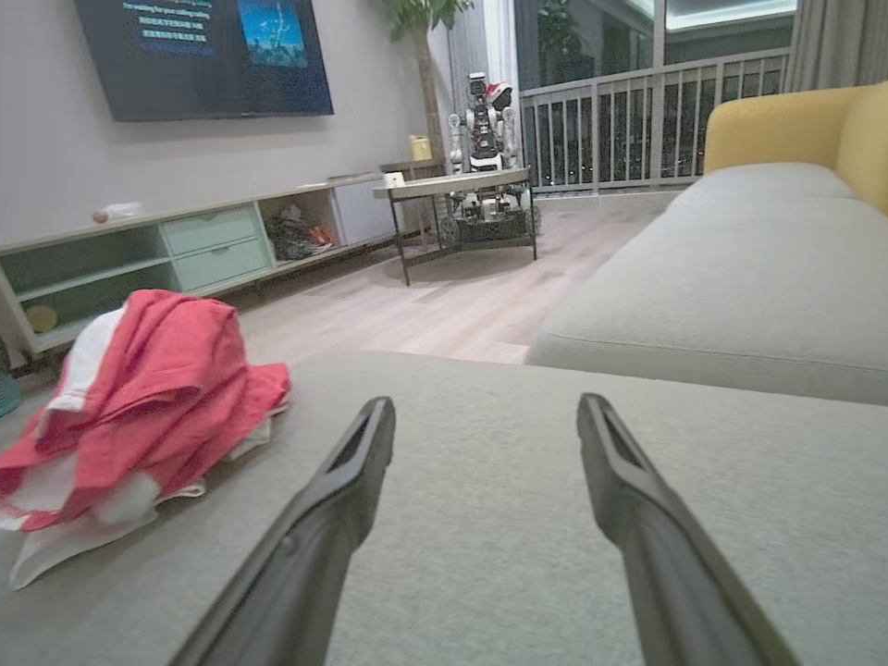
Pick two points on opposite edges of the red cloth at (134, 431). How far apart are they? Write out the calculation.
Actual size ≈ 9.9 cm
Endpoints: (73, 377), (192, 482)
Size in pixels = √((192 − 73)² + (482 − 377)²) = 159 px
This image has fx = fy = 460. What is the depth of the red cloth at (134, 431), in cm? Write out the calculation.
Depth = focal length × actual size ÷ size in pixels = 460 × 9.9 ÷ 159 = 28.6 cm
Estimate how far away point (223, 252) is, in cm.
194.7
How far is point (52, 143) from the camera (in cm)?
161.7
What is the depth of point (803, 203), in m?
1.06
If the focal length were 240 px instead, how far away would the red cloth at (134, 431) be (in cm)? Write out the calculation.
Depth = focal length × actual size ÷ size in pixels = 240 × 9.9 ÷ 159 = 14.9 cm
